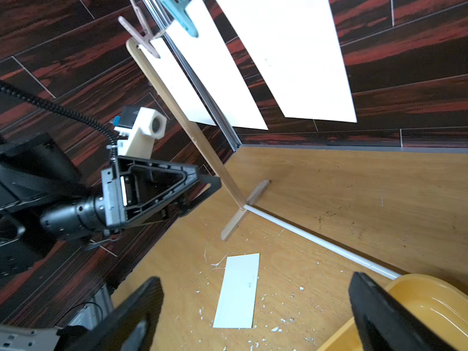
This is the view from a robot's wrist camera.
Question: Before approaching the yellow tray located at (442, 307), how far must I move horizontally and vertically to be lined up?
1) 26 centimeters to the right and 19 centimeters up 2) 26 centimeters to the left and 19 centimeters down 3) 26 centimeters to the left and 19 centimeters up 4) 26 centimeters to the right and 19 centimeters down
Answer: 4)

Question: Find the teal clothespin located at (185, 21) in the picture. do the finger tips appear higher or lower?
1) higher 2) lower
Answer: 2)

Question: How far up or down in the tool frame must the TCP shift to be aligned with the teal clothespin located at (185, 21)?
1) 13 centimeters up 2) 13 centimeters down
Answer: 1)

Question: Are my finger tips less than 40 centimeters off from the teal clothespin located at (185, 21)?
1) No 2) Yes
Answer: 2)

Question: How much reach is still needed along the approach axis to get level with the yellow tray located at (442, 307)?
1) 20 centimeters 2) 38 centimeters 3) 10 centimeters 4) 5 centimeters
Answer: 3)

